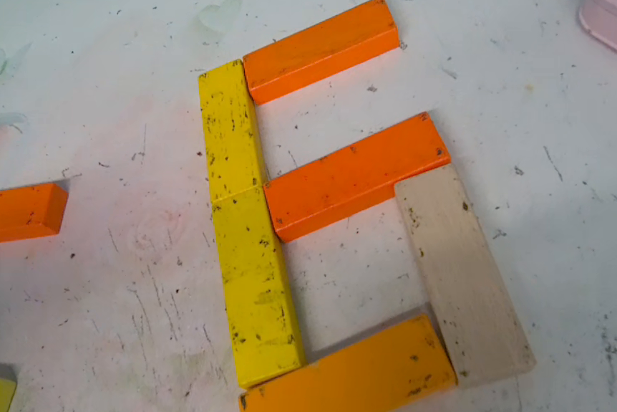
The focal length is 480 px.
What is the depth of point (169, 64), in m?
0.339
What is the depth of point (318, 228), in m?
0.247
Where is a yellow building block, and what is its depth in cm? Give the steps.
Position in the image: (267, 339)
Edges: (238, 193), (273, 377)
Size in the image = sqrt((273 - 238)^2 + (377 - 193)^2) = 187 px
True size ≈ 9.0 cm
Depth = focal length * true size / size in the image = 480 * 9.0 / 187 = 23.1 cm
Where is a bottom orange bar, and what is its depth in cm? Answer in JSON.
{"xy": [376, 375], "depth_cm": 19.5}
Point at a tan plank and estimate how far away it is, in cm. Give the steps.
Position in the image: (477, 319)
Edges: (420, 175), (500, 378)
Size in the image = sqrt((500 - 420)^2 + (378 - 175)^2) = 218 px
True size ≈ 8.8 cm
Depth = focal length * true size / size in the image = 480 * 8.8 / 218 = 19.4 cm
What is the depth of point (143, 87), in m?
0.338
